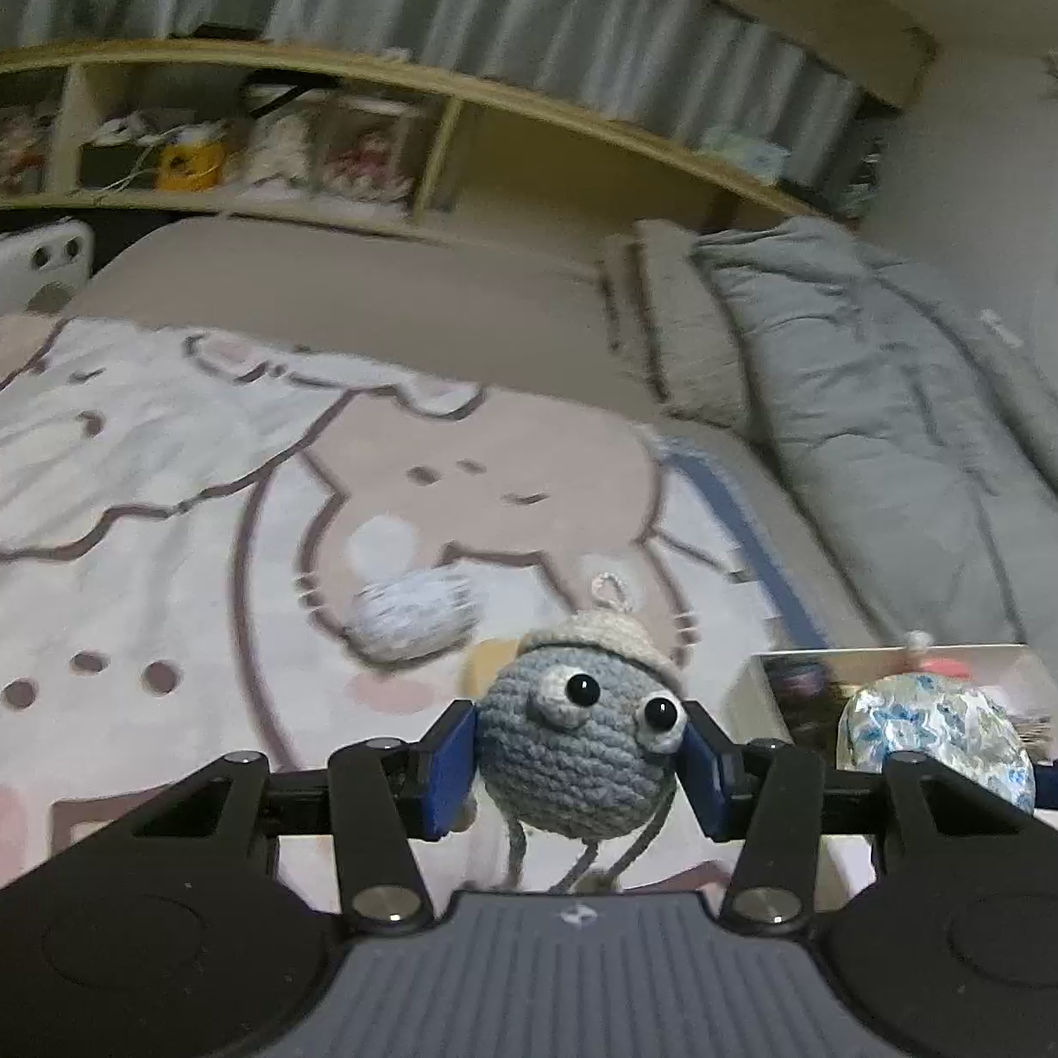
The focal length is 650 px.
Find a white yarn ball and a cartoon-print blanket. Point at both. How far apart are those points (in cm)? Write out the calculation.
White yarn ball: pixel (415, 619), depth ~ 33.5 cm
Cartoon-print blanket: pixel (147, 498), depth ~ 35.4 cm
Difference in the image plane ~ 21.0 cm
Depth difference = 35.4 - 33.5 = 1.9 cm
Total distance = sqrt(difference in the image plane**2 + depth difference**2) = sqrt(21.0**2 + 1.9**2) = 21.1 cm
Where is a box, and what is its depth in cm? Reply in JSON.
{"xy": [752, 679], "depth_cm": 38.7}
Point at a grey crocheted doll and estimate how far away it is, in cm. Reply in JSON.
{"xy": [570, 735], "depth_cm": 12.8}
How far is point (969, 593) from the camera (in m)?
0.54
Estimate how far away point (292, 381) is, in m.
0.52
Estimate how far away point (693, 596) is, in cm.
48.7
